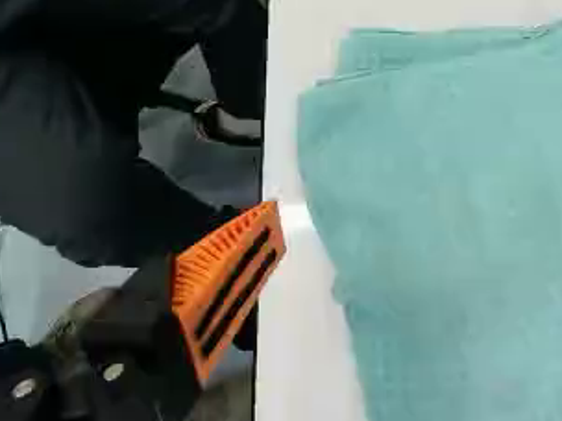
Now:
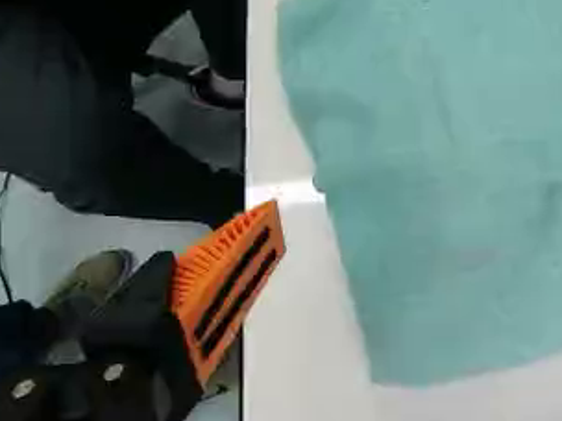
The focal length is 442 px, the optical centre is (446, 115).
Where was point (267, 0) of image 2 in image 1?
[287, 90]
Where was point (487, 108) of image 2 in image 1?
[515, 215]
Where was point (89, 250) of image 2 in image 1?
[87, 286]
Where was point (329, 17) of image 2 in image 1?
[352, 111]
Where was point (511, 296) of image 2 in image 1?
out of view
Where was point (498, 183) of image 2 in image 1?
[528, 303]
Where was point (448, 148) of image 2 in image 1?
[475, 261]
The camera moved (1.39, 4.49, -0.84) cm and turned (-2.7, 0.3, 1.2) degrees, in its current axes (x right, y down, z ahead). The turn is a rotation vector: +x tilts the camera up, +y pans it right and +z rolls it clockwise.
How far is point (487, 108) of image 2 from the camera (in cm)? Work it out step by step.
In image 1: (515, 215)
Lens distortion: small
Without the rotation = (515, 215) rotated by (2.7, -0.3, -1.2) degrees = (514, 192)
Shift in y = 192 - 108 = 84 px
Pixels from centre = 192 - 115 = 77 px
Depth = (focal length · move down - pixels from centre · move ahead) / shift = (442 · 4.49 - 77 · (-0.84)) / 84 = (1984.58 - (-64.68)) / 84 = 2049.26 / 84 = 24.4 cm
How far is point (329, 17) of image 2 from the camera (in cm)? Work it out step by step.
In image 1: (352, 111)
Lens distortion: small
Without the rotation = (352, 111) rotated by (2.7, -0.3, -1.2) degrees = (349, 92)
Shift in y = 92 - 17 = 75 px
Pixels from centre = 92 - 115 = -23 px
Depth = (focal length · move down - pixels from centre · move ahead) / shift = (442 · 4.49 - (-23) · (-0.84)) / 75 = (1984.58 - 19.32) / 75 = 1965.26 / 75 = 26.2 cm
